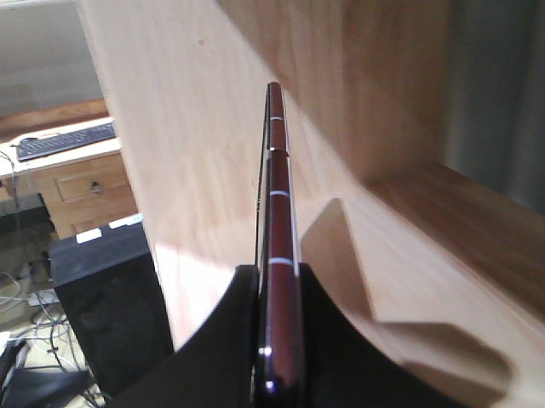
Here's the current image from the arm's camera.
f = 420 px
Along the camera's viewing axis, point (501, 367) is 239 millimeters out.
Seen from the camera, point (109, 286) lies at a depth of 1275 millimeters.
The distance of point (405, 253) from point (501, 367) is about 109 millimeters.
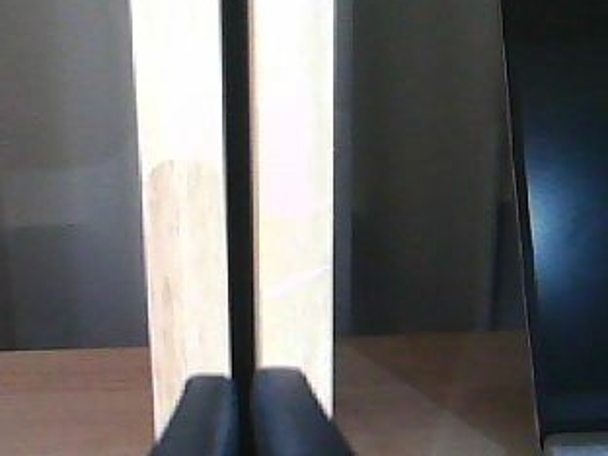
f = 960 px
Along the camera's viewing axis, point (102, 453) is 437 millimeters out.
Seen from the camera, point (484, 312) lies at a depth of 612 millimeters.
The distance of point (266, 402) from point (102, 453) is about 353 millimeters.
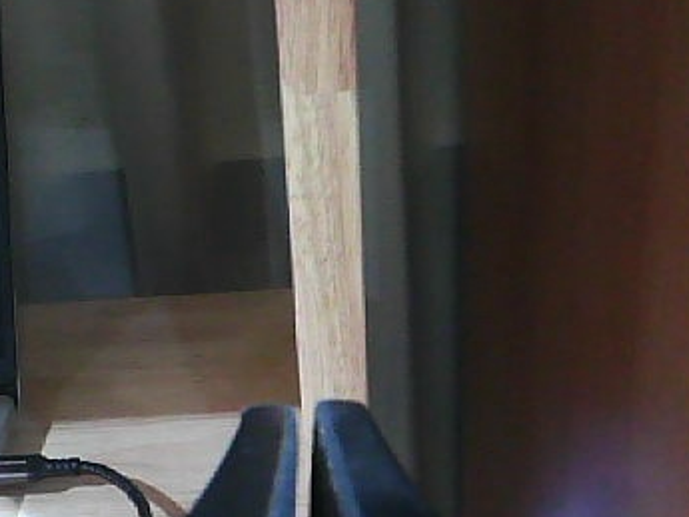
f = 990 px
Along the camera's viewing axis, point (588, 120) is 491 millimeters out.
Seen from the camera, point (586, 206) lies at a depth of 501 millimeters.
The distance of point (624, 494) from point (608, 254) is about 121 millimeters.
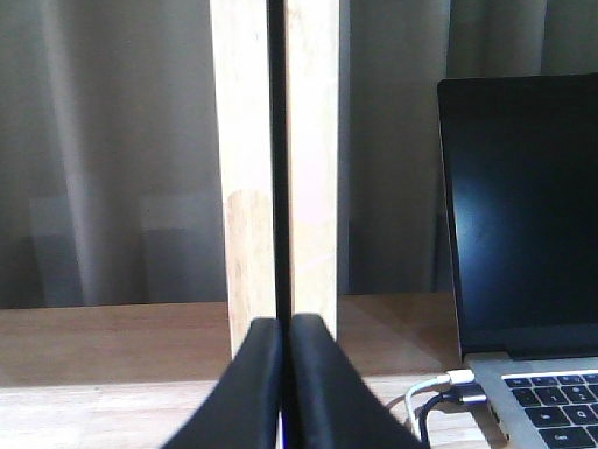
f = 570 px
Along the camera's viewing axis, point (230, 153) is 138 millimeters out.
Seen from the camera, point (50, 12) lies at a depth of 532 millimeters.
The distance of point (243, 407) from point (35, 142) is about 563 millimeters.
